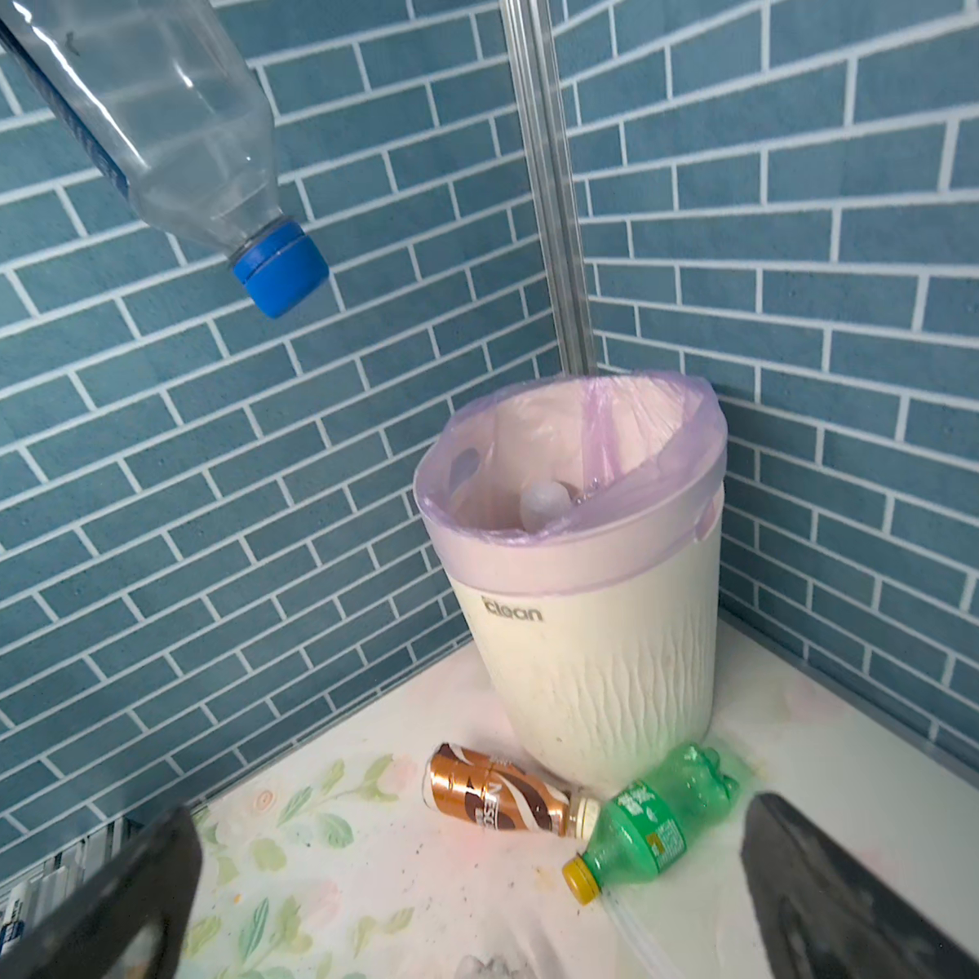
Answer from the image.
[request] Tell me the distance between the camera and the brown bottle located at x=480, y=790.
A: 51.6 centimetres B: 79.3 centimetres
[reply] A
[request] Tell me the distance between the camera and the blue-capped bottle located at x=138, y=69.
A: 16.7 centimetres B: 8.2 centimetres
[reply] A
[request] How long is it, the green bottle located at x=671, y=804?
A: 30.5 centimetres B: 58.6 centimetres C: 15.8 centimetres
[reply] C
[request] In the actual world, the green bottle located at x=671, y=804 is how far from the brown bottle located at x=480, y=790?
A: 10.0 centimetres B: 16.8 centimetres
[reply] B
